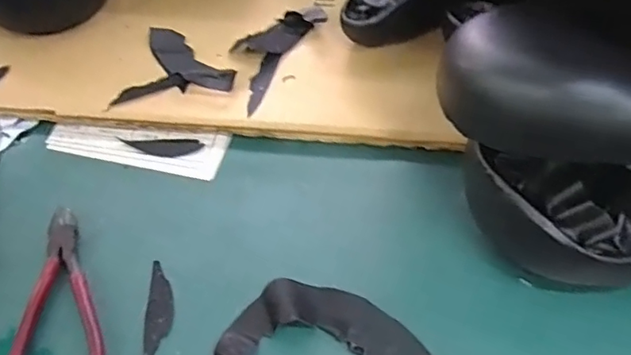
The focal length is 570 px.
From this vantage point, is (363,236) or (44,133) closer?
(363,236)

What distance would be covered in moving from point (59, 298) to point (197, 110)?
0.190m

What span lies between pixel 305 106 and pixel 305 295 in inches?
6.71

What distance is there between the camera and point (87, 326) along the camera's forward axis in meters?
0.352

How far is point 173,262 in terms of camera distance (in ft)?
1.282

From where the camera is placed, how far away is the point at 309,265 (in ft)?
1.285

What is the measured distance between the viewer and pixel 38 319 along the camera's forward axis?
355 mm

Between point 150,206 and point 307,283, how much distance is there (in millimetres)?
132

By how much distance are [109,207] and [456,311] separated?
254 millimetres

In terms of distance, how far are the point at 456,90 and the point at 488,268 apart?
0.418ft

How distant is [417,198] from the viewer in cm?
43.2

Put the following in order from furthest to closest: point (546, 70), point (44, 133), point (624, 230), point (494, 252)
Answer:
point (44, 133), point (494, 252), point (624, 230), point (546, 70)

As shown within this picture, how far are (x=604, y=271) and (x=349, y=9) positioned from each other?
281mm

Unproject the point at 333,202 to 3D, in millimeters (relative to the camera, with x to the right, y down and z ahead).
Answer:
(12, 18, 425)

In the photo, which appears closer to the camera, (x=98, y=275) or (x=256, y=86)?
(x=98, y=275)

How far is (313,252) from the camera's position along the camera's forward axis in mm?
398

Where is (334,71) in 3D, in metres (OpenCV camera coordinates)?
(0.015, -0.092, 0.504)

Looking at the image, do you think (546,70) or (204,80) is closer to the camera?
(546,70)

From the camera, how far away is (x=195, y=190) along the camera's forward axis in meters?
0.428

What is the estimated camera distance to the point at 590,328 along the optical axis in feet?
1.238

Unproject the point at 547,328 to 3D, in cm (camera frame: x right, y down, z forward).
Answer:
(14.3, 9.4, 37.6)

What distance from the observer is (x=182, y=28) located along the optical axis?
0.546 metres

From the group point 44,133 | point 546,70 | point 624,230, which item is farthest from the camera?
point 44,133
